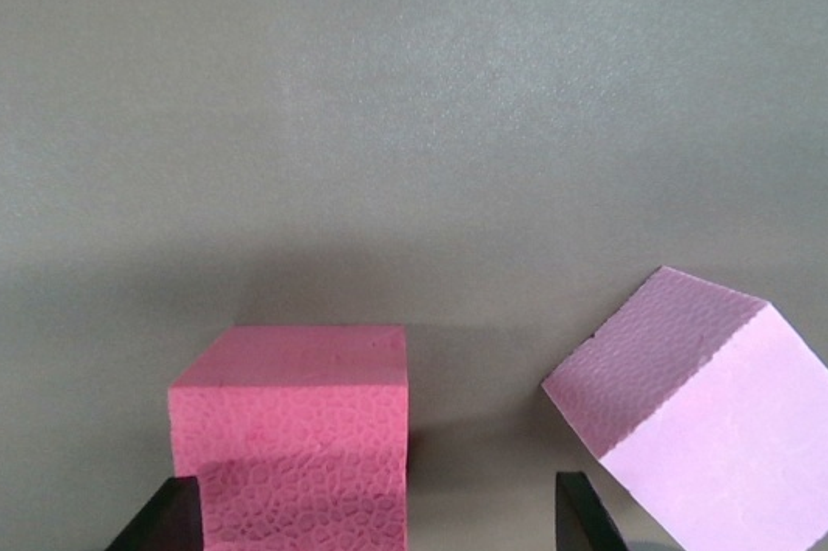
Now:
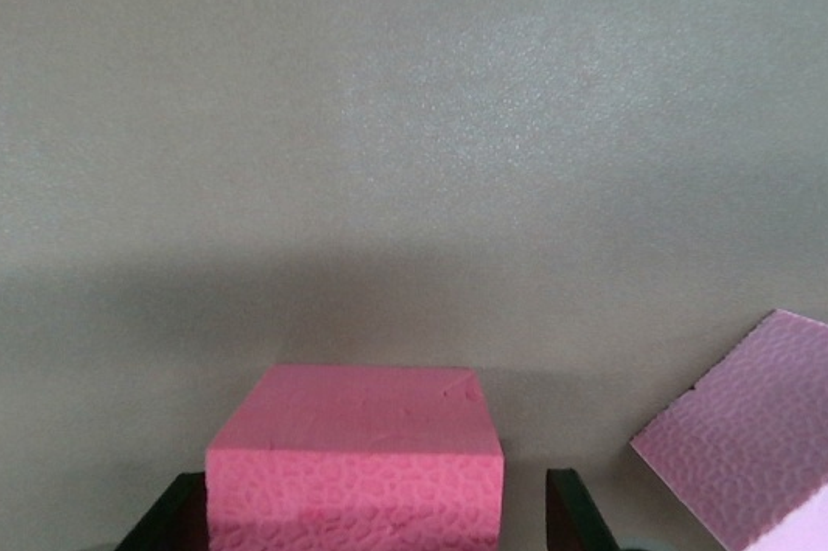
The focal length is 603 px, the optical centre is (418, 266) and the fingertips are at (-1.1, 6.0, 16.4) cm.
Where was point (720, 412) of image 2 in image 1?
[608, 353]
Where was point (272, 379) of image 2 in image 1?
[229, 336]
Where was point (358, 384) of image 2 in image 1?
[301, 338]
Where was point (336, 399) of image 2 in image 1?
[280, 350]
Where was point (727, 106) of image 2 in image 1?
[614, 92]
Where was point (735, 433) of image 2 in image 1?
[615, 369]
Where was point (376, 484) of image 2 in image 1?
[306, 411]
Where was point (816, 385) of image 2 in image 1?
[676, 326]
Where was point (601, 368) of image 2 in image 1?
[515, 321]
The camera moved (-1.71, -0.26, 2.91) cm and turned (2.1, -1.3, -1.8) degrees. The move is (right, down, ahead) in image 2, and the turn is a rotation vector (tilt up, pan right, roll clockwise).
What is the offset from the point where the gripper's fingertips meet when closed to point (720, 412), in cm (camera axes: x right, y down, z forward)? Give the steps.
In image 1: (608, 353)
Lens distortion: small
Without the rotation = (608, 353) rotated by (-2.1, 1.3, 1.8) degrees = (621, 383)
Parallax in x = 621 - 720 = -99 px
Pixels from centre = 621 - 418 = 203 px
Depth = (focal length * move right - pixels from centre * move ahead) / parallax = (603 * (-1.71) - 203 * 2.91) / (-99) = (-1031.13 - 590.73) / (-99) = -1621.86 / (-99) = 16.4 cm
Right of the camera = (x - centre x) * depth / focal length = (720 - 418) * 16.4 / 603 = 8.2 cm
Down from the camera = (y - centre y) * depth / focal length = (412 - 266) * 16.4 / 603 = 4.0 cm
From the fingertips = (right, down, depth) - fingertips = (8.2, 4.0, 16.4) - (-1.1, 6.0, 16.4) = (9.3, -2.0, 0.0) cm
If I closed now, would that point be between the fingertips? no
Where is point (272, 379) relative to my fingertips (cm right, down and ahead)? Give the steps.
In image 1: (229, 336)
Lens distortion: small
Without the rotation = (229, 336) rotated by (-2.1, 1.3, 1.8) degrees = (241, 352)
Parallax in x = 241 - 272 = -31 px
Pixels from centre = 241 - 418 = -177 px
Depth = (focal length * move right - pixels from centre * move ahead) / parallax = (603 * (-1.71) - (-177) * 2.91) / (-31) = (-1031.13 - (-515.07)) / (-31) = -516.06 / (-31) = 16.6 cm
Right of the camera = (x - centre x) * depth / focal length = (272 - 418) * 16.6 / 603 = -4.0 cm
Down from the camera = (y - centre y) * depth / focal length = (379 - 266) * 16.6 / 603 = 3.1 cm
From the fingertips = (right, down, depth) - fingertips = (-4.0, 3.1, 16.6) - (-1.1, 6.0, 16.4) = (-2.9, -2.9, 0.2) cm
If I closed now, would that point be between the fingertips? no
